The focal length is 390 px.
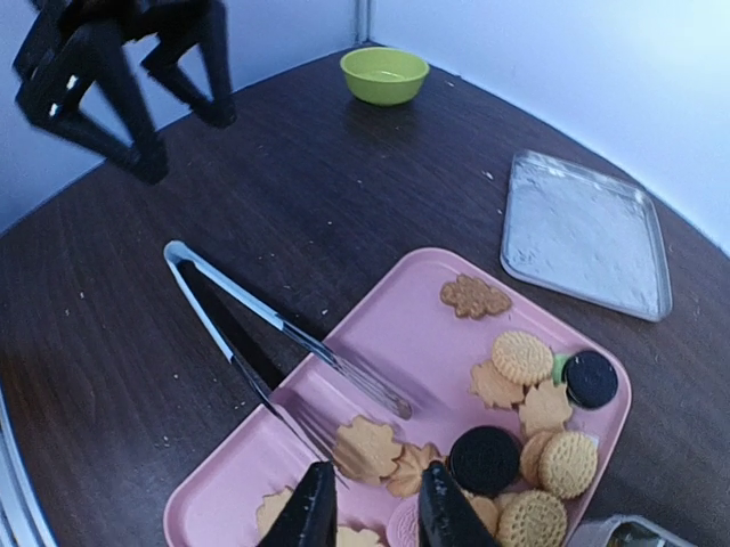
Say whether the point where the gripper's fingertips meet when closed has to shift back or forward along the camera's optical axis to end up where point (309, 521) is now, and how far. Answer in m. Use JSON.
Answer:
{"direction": "back", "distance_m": 0.028}

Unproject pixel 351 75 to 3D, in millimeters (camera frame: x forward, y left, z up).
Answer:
(427, 23, 235)

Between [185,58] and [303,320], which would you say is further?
[185,58]

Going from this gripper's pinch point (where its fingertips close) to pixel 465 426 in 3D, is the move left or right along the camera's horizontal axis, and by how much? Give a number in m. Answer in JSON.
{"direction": "right", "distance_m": 0.063}

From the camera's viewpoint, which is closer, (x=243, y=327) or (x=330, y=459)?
(x=330, y=459)

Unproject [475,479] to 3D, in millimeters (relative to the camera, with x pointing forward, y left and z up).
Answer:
(212, -65, -130)

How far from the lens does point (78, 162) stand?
41.4 centimetres

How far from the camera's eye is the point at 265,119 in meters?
0.454

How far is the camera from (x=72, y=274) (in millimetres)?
307

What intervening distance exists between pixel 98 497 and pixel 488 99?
0.630 metres

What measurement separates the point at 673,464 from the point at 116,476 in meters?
0.428

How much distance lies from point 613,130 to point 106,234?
63.3cm

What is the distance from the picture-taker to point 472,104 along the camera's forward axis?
1.621ft

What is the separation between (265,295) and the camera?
304mm

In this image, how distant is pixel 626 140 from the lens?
0.427 meters

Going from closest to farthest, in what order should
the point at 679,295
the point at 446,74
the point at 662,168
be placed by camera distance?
the point at 679,295 → the point at 662,168 → the point at 446,74

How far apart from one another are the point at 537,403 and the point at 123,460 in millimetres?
296

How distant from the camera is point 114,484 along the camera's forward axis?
0.205 m

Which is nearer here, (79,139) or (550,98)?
(79,139)

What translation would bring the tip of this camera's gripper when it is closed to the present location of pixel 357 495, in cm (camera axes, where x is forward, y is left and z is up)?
(12.1, 1.0, -8.5)

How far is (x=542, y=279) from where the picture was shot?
31.6 cm

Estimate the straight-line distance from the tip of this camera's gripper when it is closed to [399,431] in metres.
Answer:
0.160

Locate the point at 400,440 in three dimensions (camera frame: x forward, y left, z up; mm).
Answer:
(238, -20, -112)

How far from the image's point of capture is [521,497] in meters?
0.198

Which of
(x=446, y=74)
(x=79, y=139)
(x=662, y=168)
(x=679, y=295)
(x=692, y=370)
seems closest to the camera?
(x=79, y=139)

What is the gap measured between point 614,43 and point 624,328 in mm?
355

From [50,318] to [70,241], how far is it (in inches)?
3.83
